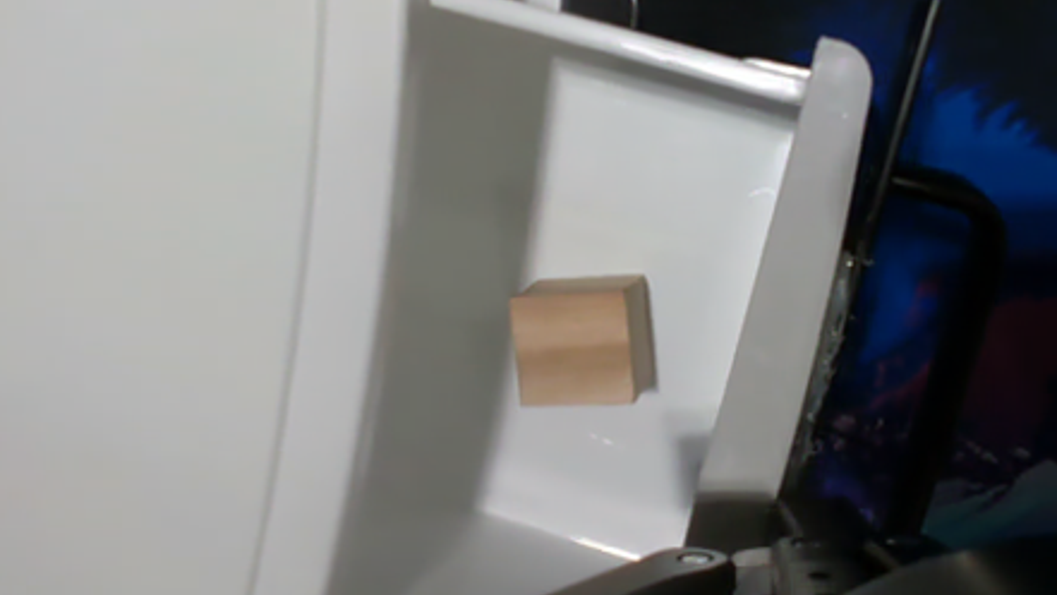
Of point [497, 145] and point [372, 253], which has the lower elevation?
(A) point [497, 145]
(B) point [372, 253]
(A)
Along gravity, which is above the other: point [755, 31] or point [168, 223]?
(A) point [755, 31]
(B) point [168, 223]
(B)
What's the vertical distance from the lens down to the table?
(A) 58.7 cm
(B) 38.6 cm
(B)
